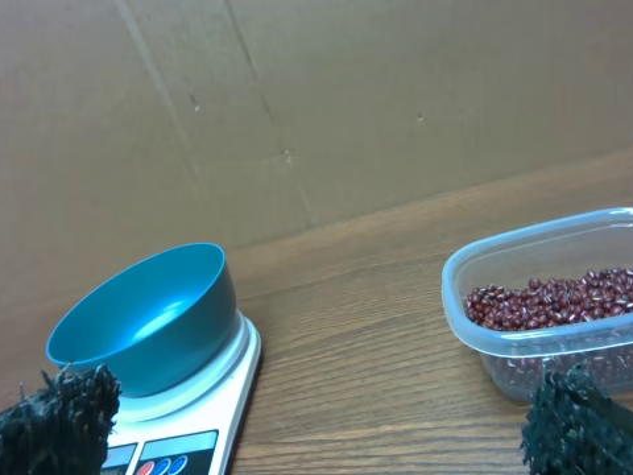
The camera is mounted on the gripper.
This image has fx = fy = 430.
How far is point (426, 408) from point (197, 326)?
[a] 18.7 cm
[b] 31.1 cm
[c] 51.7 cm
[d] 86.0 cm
[a]
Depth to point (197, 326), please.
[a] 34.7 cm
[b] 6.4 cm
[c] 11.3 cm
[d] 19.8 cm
[a]
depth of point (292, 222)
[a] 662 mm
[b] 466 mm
[a]
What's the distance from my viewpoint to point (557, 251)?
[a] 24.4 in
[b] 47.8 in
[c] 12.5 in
[c]
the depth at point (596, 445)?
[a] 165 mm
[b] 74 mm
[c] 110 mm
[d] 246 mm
[b]
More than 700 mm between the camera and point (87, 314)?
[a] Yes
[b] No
[b]
